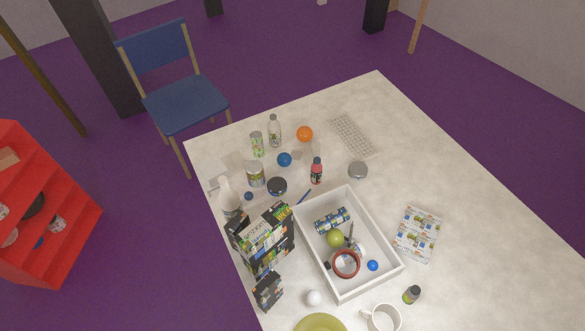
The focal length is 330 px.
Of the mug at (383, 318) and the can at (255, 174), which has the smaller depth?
The mug.
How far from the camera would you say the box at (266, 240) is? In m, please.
~1.02m.
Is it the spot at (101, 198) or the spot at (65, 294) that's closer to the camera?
The spot at (65, 294).
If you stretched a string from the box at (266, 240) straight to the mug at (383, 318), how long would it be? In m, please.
~0.48m.
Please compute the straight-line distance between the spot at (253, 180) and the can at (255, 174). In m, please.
~0.04m.
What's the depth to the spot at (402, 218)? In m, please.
~1.33m.
